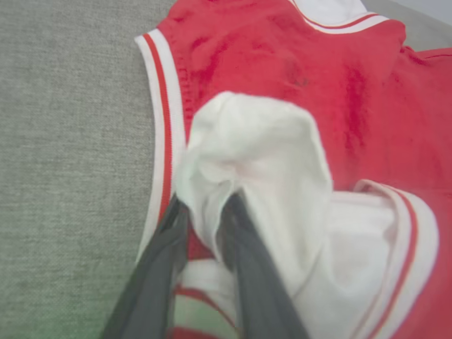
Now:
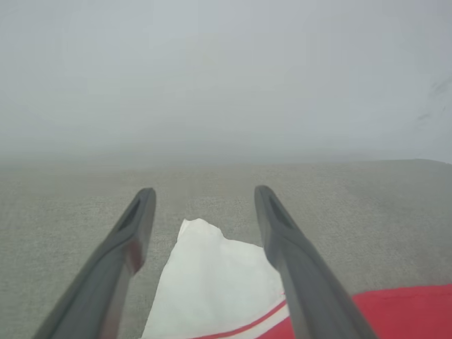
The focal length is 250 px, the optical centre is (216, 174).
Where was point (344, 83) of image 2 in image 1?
out of view
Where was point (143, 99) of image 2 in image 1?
out of view
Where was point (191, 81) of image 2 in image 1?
out of view
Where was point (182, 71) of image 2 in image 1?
out of view
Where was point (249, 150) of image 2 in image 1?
out of view
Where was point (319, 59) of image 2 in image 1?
out of view
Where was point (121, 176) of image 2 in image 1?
out of view
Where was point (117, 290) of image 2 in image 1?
on the gripper
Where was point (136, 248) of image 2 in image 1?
on the gripper
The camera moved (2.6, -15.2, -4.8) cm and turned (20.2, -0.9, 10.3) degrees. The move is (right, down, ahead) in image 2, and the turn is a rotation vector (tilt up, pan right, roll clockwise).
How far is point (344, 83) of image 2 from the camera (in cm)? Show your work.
Match in image 1: out of view, so can't triangulate
Depth: about 53.8 cm
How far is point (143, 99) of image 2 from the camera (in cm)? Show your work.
Match in image 1: out of view, so can't triangulate
Depth: about 46.0 cm
